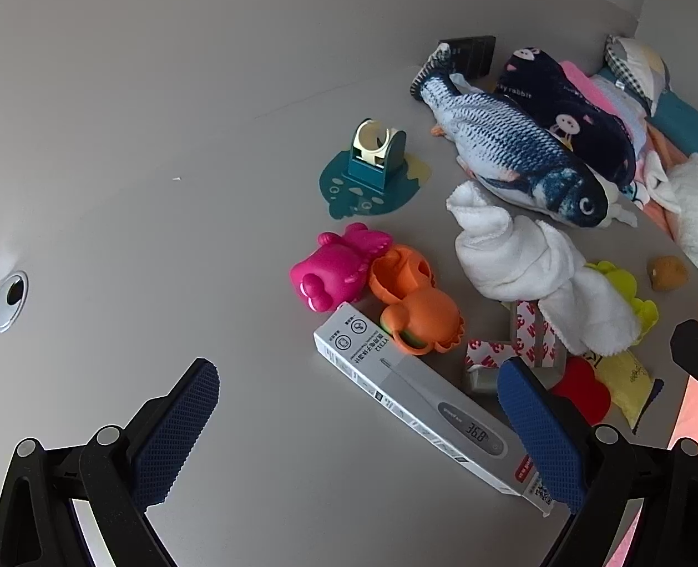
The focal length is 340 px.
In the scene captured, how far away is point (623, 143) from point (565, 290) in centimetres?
47.4

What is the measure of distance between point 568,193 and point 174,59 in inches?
13.40

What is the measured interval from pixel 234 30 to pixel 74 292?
0.266 metres

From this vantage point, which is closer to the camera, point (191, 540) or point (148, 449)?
point (148, 449)

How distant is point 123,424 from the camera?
6.47 inches

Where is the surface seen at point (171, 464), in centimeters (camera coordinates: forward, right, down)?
(7.5, -4.9, 4.9)

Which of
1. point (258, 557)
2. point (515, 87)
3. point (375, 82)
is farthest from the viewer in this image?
point (515, 87)

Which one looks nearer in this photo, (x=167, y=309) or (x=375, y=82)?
(x=167, y=309)

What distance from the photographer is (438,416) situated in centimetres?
15.5

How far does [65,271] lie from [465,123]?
1.214 feet

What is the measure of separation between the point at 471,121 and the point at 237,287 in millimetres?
234

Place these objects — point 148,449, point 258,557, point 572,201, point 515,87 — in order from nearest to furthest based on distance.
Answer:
point 148,449 < point 258,557 < point 572,201 < point 515,87

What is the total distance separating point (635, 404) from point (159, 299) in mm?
332

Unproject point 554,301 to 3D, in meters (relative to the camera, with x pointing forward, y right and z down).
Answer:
(0.171, 0.117, 0.011)

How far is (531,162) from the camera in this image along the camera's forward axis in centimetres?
22.3

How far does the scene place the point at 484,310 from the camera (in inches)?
8.48

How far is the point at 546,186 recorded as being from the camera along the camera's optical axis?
216 mm

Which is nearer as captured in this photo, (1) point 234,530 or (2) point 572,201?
(1) point 234,530

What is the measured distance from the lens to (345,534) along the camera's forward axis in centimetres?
14.2

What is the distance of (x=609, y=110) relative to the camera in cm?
45.3

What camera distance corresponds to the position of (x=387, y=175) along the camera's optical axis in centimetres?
26.2

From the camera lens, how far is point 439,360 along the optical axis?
0.645 ft

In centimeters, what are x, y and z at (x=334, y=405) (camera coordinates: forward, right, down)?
(18.1, -0.8, 6.7)
